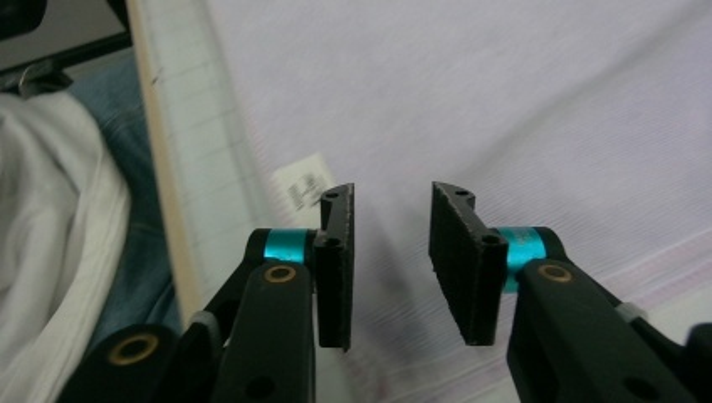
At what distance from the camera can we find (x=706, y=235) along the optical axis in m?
0.12

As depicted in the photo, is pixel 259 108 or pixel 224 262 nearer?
pixel 224 262

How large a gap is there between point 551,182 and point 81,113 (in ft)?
1.10

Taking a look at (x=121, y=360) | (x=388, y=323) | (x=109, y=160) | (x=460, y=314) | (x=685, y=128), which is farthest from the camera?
(x=109, y=160)

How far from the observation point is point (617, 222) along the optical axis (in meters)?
0.12

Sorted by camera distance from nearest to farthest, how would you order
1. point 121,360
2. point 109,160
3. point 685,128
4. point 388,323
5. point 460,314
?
1. point 121,360
2. point 460,314
3. point 388,323
4. point 685,128
5. point 109,160

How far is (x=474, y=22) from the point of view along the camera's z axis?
18.1 centimetres

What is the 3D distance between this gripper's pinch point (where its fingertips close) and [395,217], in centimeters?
1.5

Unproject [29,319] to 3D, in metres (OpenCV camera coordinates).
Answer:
(-0.177, 0.064, 0.197)

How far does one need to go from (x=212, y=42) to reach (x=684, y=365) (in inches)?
8.58

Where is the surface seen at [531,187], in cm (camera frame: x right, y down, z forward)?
(6.4, -0.6, 13.2)

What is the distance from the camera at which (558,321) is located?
57mm

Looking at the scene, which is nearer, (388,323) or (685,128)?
(388,323)

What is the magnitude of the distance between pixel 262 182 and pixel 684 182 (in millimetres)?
154

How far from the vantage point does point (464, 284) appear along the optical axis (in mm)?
81

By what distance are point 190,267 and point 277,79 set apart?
0.10m

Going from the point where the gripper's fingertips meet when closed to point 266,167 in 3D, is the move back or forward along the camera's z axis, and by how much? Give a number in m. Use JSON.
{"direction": "forward", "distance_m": 0.037}

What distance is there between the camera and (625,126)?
0.464 feet

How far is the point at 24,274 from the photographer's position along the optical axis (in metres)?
0.20

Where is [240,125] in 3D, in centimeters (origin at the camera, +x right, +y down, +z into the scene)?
(-5.1, -3.4, 16.2)

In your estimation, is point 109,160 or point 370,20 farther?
point 109,160

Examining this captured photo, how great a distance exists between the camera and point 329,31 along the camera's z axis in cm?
18.9

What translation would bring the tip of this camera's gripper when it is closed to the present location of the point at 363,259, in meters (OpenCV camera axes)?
(-0.006, 0.011, 0.013)

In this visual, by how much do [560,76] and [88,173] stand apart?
0.932 feet

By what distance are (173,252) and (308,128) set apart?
0.07 meters

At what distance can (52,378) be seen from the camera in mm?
189

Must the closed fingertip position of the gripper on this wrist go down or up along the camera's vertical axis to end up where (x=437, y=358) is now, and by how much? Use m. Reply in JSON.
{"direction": "down", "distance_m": 0.039}
